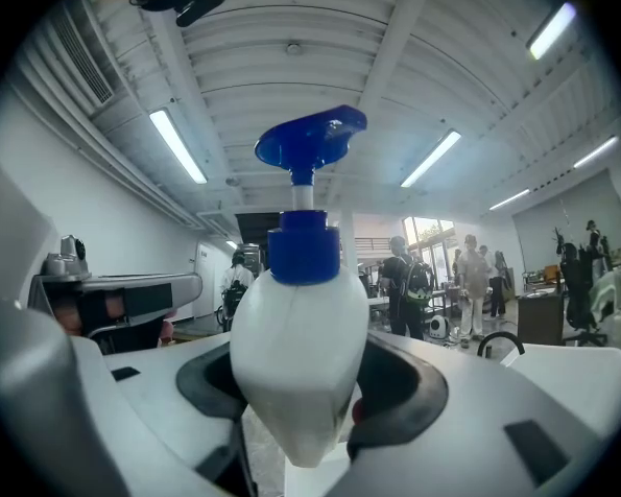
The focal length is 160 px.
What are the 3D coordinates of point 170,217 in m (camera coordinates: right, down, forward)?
(-2.855, -0.633, 2.610)

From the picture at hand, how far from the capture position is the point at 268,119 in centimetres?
141.0

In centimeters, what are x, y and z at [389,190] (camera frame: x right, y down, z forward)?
(155.9, -115.0, 281.9)

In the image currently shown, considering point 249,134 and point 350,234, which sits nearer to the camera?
point 249,134

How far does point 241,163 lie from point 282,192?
3.113ft

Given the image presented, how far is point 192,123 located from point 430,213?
4890 mm

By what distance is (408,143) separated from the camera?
5.497ft

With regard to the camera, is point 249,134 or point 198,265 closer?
point 249,134

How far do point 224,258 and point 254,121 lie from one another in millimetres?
4357

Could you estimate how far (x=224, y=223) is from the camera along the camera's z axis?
3429mm

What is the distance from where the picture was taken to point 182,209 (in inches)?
94.02

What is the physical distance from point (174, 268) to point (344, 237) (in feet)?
11.522

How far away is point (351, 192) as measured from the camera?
295.2cm

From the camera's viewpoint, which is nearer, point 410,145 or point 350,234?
point 410,145

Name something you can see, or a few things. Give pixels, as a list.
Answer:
- bottle (300, 342)

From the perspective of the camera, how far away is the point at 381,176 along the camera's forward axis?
2.431m

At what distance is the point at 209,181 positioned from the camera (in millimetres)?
2247

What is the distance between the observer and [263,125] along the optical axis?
4.846 feet
